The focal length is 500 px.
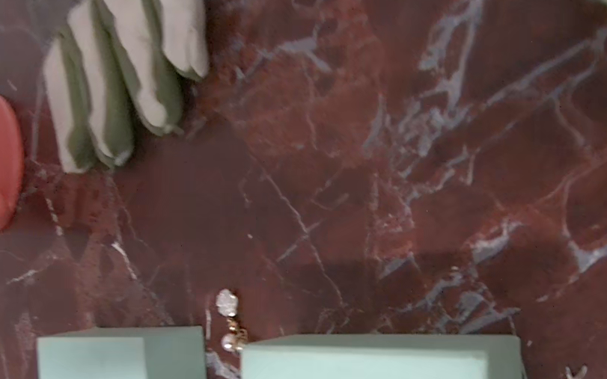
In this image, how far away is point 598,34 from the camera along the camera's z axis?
0.517 ft

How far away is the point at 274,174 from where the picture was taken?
225mm

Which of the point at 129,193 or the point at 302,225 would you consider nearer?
the point at 302,225

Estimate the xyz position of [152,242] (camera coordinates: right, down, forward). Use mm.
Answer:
(-82, 28, 270)

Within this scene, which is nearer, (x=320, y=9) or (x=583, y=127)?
(x=583, y=127)

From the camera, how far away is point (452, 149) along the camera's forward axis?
0.180 meters

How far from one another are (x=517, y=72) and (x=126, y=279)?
219 mm

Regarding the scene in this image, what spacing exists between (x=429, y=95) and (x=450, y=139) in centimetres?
1.7

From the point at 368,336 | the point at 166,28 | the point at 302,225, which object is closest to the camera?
the point at 368,336

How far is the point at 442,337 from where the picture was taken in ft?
0.551

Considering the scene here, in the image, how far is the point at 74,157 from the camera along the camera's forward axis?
0.957ft

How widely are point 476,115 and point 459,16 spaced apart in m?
0.033

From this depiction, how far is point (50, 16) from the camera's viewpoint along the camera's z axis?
322 mm

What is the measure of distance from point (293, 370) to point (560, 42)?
130 millimetres

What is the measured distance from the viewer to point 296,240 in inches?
8.48

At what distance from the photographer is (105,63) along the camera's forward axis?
0.914 ft

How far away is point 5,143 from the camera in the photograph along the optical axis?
349 millimetres

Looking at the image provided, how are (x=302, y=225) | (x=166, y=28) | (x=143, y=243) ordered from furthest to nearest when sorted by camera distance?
(x=143, y=243)
(x=166, y=28)
(x=302, y=225)

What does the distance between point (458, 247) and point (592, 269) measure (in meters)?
0.041

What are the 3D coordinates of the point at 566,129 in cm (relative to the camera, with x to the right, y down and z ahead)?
(8.1, -1.6, 16.0)

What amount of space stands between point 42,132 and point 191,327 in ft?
0.587

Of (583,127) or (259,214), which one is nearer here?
(583,127)

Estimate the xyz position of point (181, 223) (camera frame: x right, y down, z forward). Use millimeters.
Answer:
(-63, 18, 258)
